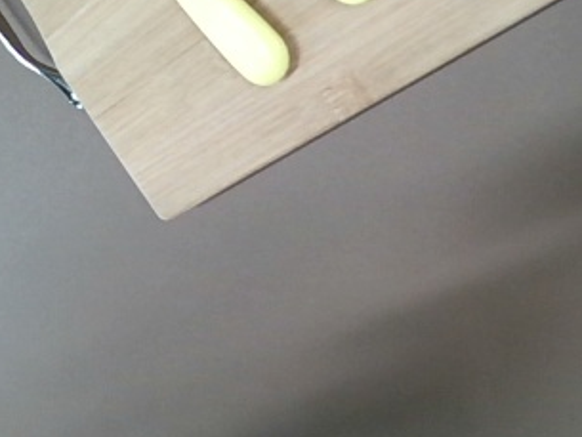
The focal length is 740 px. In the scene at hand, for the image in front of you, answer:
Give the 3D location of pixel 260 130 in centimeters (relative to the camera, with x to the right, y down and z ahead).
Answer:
(-1.2, -3.5, 29.6)

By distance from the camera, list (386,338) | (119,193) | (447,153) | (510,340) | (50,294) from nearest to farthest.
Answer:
1. (447,153)
2. (510,340)
3. (386,338)
4. (119,193)
5. (50,294)

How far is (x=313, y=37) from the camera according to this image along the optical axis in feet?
0.896

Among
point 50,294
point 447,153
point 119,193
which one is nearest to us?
point 447,153

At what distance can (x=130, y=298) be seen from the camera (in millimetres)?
373

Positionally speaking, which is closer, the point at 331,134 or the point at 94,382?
the point at 331,134

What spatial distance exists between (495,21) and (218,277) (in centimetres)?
17.0

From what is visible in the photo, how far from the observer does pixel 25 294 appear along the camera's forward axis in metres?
0.399

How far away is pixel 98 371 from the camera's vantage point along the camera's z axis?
402 mm

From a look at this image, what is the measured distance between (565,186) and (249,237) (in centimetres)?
13.6

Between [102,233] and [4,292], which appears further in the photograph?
[4,292]

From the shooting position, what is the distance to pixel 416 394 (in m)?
0.330

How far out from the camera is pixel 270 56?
272 millimetres

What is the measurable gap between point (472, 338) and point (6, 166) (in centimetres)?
23.7

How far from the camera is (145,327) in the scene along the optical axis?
37.6cm

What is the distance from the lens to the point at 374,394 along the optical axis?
0.339m

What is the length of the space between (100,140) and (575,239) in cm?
21.0

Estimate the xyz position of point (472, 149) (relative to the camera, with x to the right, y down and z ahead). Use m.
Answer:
(0.069, -0.026, 0.278)

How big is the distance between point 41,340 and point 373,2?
0.870ft

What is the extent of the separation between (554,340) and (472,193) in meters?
0.071

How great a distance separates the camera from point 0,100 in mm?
353

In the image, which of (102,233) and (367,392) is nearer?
(367,392)

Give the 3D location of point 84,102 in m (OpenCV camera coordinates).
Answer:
(-0.088, -0.050, 0.323)
